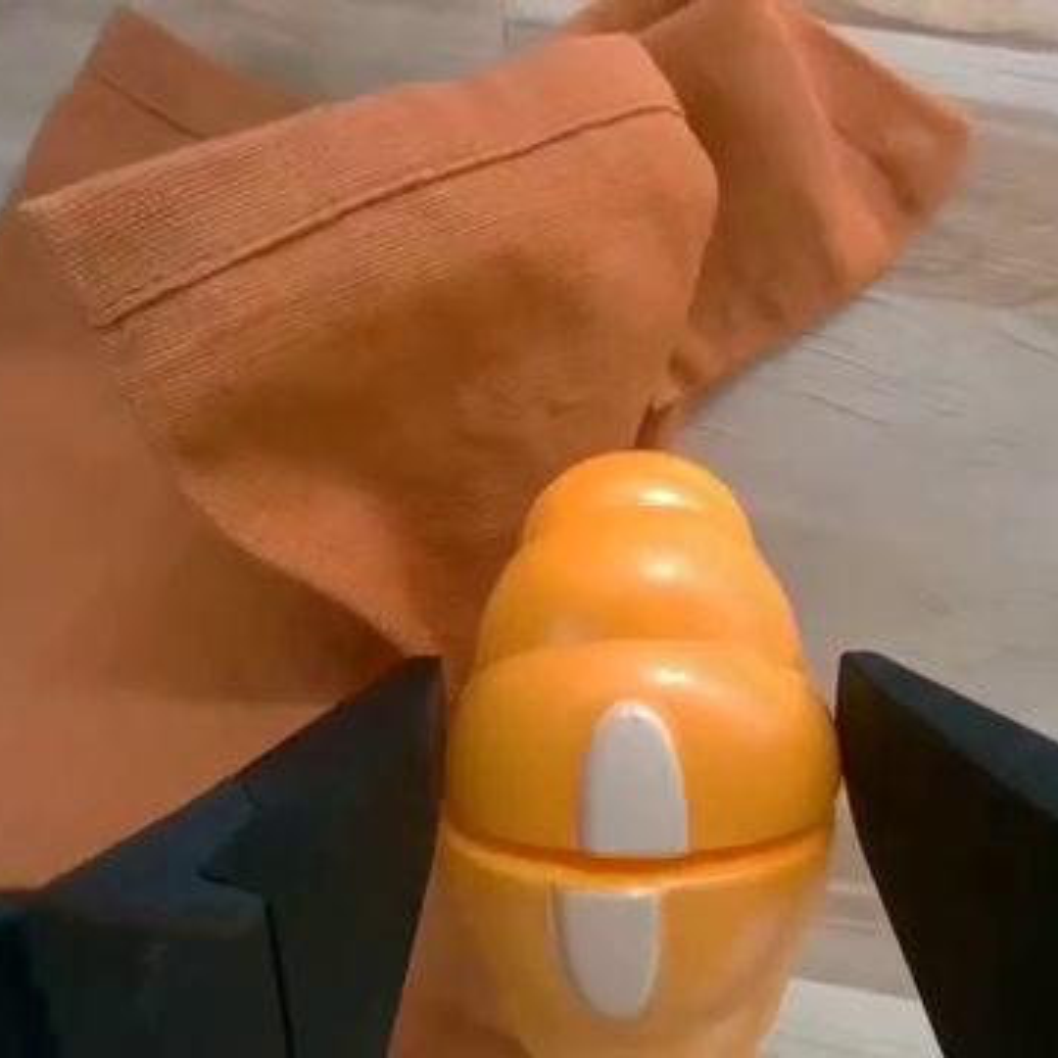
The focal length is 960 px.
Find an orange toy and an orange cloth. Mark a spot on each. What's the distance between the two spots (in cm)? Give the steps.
Orange toy: pixel (639, 745), depth: about 8.8 cm
Orange cloth: pixel (409, 292), depth: about 12.0 cm
Difference across the image: about 5.6 cm
Depth difference = 12.0 - 8.8 = 3.2 cm
Distance = sqrt(difference across the image^2 + depth difference^2) = sqrt(5.6^2 + 3.2^2) = 6.4 cm
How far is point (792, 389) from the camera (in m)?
0.174
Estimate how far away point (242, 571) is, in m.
0.182
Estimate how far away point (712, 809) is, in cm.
8.8
